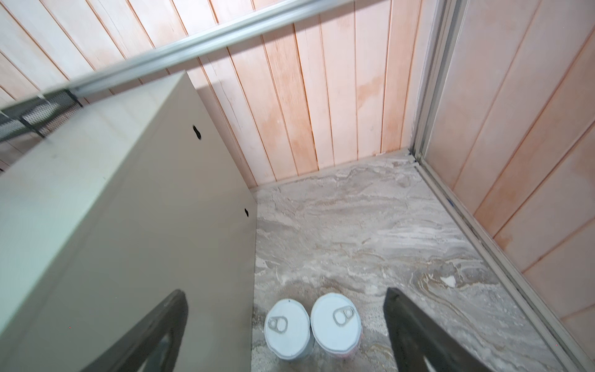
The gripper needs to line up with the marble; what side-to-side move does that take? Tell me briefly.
6.8 inches right, approximately.
